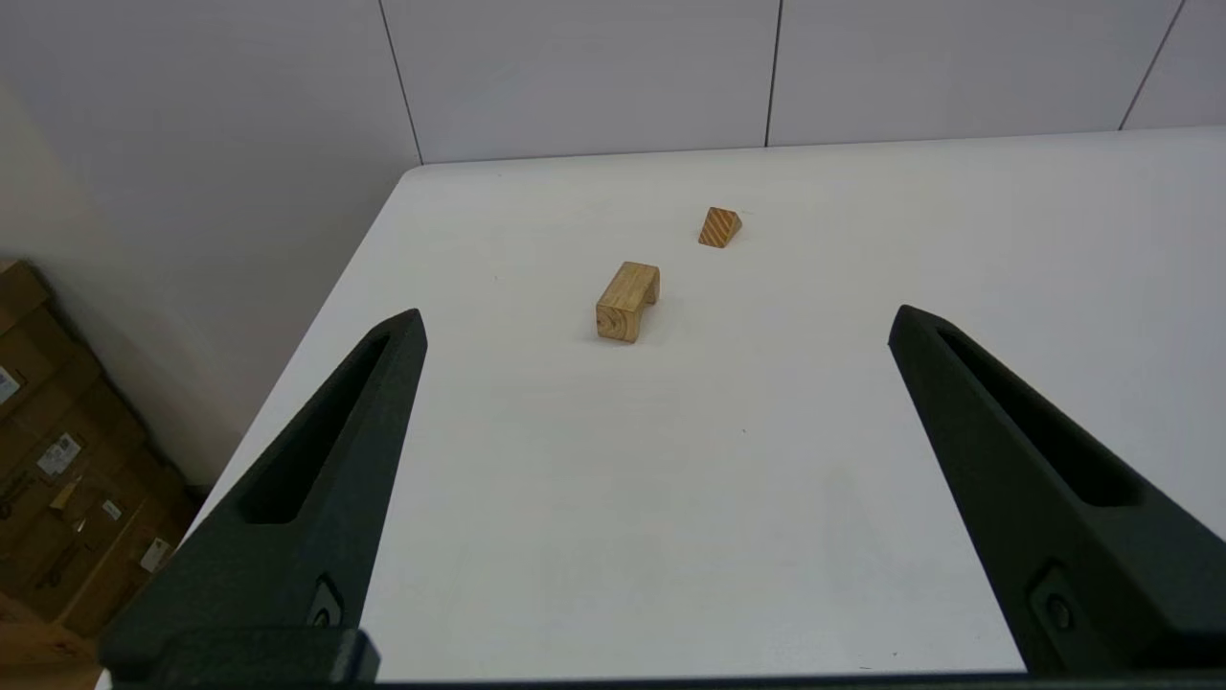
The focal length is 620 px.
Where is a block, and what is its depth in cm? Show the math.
Location: (632, 290)
Endpoints: (608, 338), (646, 264)
Apparent span = √((646 - 608)² + (338 - 264)²) = 83 px
Physical span ≈ 6.4 cm
Distance from the camera = focal length · physical span / apparent span = 620 · 6.4 / 83 = 47.8 cm
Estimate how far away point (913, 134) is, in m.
0.704
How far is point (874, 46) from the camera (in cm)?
64.1
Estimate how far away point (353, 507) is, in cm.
8.4
